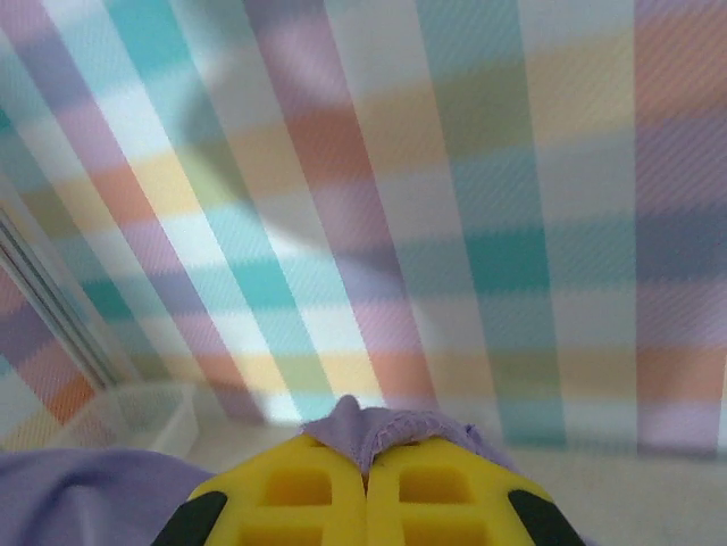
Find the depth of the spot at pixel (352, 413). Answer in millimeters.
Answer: 90 mm.
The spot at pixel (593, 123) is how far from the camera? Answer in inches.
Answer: 17 in.
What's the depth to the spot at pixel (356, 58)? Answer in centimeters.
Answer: 45 cm.
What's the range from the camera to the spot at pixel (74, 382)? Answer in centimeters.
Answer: 88 cm.
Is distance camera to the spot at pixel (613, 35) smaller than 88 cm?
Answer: Yes.
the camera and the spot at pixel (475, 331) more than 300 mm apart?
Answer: Yes.
